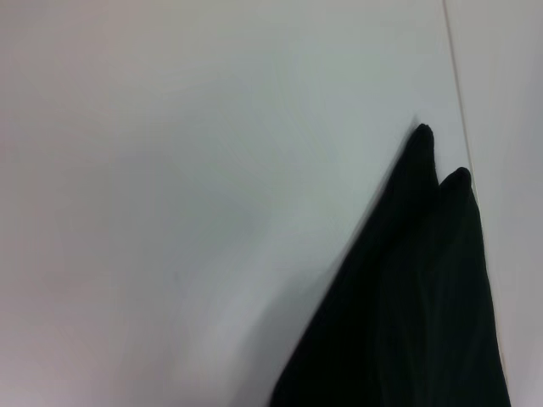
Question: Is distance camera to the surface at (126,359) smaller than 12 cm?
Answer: no

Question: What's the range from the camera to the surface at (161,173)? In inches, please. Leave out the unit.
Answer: 6.1

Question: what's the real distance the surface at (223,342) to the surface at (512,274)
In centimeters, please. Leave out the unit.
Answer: 40.6

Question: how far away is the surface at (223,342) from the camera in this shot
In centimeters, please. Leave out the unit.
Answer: 18.3

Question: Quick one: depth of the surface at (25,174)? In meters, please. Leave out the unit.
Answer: 0.127

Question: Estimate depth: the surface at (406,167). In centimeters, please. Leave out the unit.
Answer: 28.8

